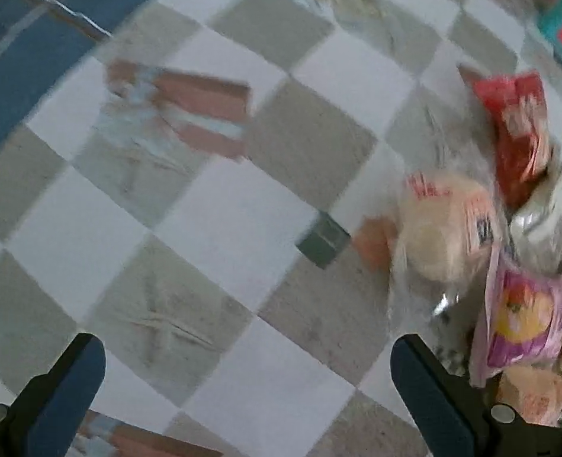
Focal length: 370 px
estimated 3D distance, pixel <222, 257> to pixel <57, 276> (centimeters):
8.8
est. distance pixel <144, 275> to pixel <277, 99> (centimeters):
12.1
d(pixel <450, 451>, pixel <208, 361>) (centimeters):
12.3
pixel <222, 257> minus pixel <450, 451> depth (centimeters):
10.8
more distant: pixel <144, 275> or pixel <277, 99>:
pixel <277, 99>
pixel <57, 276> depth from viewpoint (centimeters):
16.1
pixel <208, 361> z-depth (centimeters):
16.4
